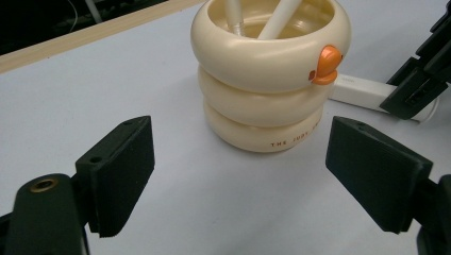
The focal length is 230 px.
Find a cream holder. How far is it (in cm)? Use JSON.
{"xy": [259, 74], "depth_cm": 12.5}
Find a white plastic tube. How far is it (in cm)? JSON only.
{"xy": [361, 92], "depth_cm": 20.3}
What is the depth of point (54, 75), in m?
0.275
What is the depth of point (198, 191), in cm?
17.3
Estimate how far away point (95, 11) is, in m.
1.314
